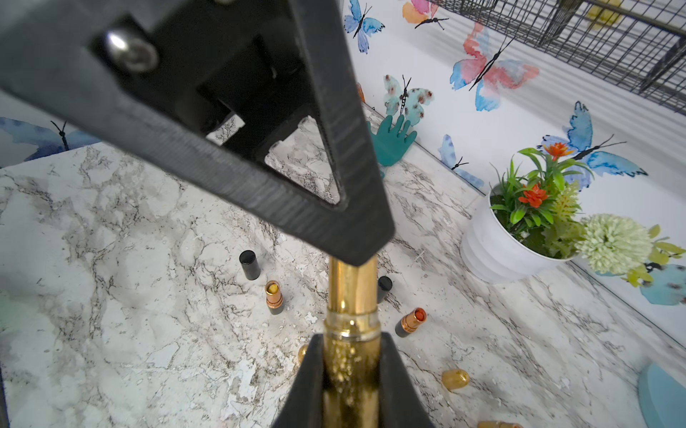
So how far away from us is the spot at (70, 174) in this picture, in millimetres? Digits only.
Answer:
385
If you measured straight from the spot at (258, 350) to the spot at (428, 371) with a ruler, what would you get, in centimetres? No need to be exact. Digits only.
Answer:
21
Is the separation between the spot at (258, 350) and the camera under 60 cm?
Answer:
yes
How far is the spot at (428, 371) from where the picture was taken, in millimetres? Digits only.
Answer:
304
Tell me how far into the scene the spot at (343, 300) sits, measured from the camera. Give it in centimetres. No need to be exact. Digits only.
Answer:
8
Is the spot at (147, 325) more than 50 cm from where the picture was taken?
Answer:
no
